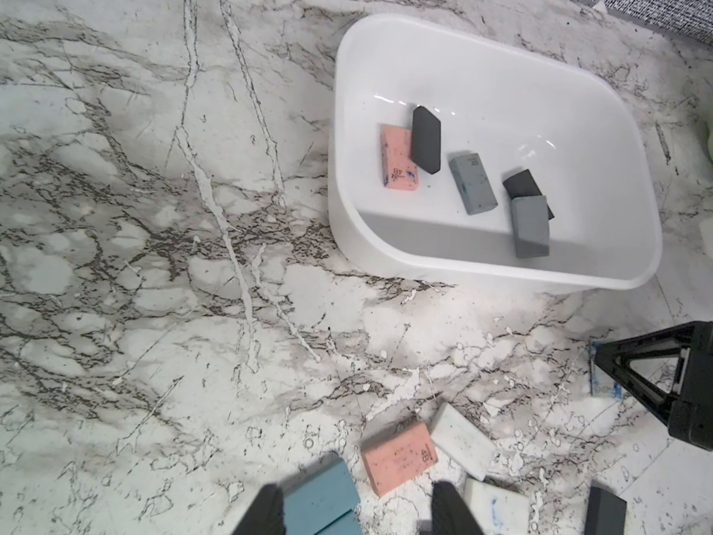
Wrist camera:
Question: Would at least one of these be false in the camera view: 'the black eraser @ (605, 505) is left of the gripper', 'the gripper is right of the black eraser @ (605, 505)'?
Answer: yes

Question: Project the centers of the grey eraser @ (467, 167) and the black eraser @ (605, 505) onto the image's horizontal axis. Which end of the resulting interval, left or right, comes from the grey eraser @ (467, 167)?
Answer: left

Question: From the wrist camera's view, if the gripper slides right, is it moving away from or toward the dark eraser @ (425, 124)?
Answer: toward

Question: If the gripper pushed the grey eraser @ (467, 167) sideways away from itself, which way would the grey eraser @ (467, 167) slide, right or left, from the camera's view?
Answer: right

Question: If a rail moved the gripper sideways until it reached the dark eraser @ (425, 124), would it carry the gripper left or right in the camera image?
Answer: right

